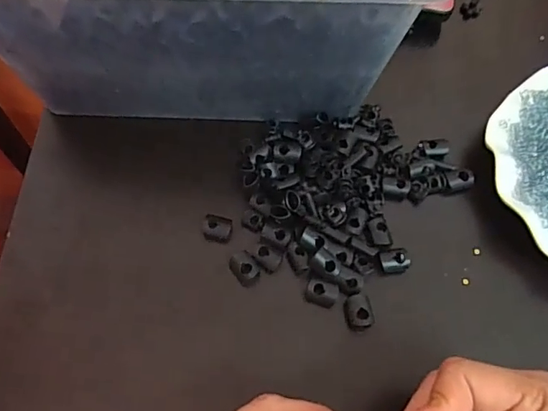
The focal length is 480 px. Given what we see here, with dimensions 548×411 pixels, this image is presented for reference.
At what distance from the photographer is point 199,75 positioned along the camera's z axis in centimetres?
31.7

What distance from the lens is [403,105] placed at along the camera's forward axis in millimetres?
402

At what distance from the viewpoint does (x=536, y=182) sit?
338 mm

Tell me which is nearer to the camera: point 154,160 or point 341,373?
point 341,373

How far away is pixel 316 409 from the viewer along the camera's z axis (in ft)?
0.804

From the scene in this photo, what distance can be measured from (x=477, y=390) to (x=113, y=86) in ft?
0.928

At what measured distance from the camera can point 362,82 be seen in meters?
0.332

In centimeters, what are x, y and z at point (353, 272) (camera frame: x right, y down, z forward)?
(5.1, 4.4, 31.8)

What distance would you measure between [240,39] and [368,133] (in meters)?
0.130

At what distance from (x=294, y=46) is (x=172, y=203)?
14.2cm

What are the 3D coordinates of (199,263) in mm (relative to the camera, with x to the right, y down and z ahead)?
(-51, 40, 326)

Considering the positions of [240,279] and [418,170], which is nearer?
[240,279]

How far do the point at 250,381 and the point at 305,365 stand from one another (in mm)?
36

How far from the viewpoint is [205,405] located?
282mm

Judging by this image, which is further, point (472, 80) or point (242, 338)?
point (472, 80)

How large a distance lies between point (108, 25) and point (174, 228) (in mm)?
140

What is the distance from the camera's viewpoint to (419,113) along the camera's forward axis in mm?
392

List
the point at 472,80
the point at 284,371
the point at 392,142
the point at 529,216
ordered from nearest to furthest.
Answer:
1. the point at 284,371
2. the point at 529,216
3. the point at 392,142
4. the point at 472,80

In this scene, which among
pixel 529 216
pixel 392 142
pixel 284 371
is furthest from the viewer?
pixel 392 142

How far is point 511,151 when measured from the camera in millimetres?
351

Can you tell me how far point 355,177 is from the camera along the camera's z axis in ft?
1.143

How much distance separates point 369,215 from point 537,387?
14.5 cm

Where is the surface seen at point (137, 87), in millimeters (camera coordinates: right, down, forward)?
(-94, -81, 323)
